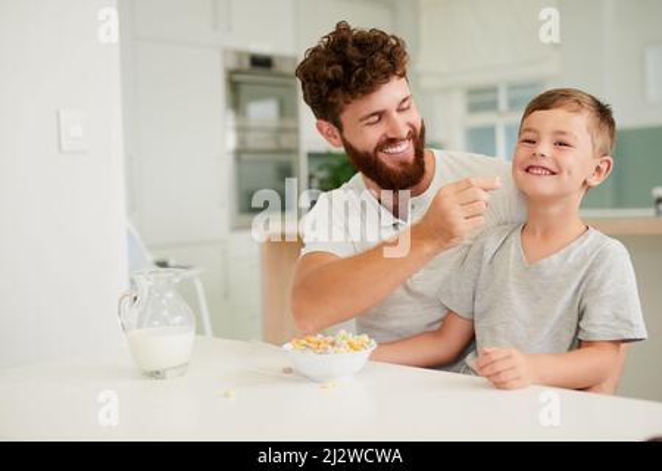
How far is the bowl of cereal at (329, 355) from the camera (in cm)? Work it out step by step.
Edge pixels: (289, 361), (377, 345)
Actual size ≈ 14.3 cm
Apparent size = √((377 - 289)² + (361 - 345)²) = 89 px
Focal length ≈ 730 px
Depth = focal length · actual size / apparent size = 730 · 14.3 / 89 = 117.3 cm
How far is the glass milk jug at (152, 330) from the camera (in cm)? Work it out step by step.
Edge pixels: (142, 271), (178, 374)
Actual size ≈ 18.9 cm
Apparent size = √((178 - 142)² + (374 - 271)²) = 109 px
Depth = focal length · actual size / apparent size = 730 · 18.9 / 109 = 126.6 cm
